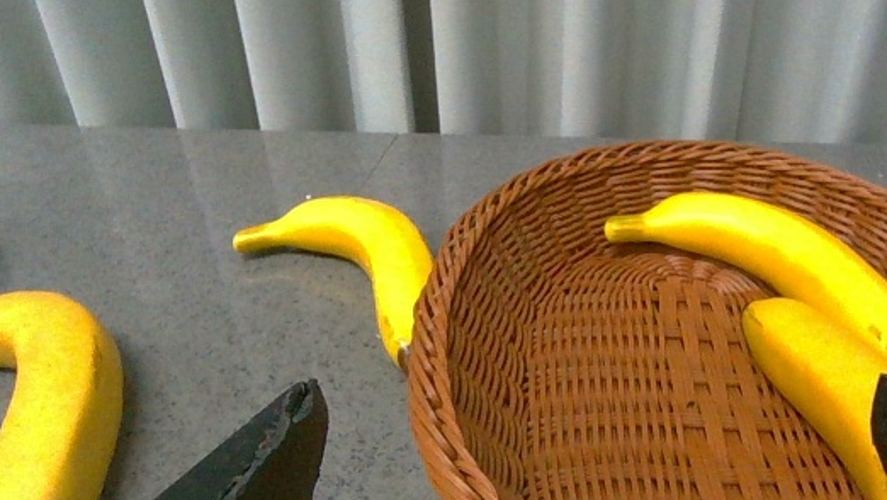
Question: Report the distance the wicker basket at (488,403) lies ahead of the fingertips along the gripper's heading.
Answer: 13.7 cm

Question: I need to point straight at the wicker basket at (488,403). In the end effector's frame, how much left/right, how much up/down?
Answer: left: 2.4 cm / down: 13.2 cm

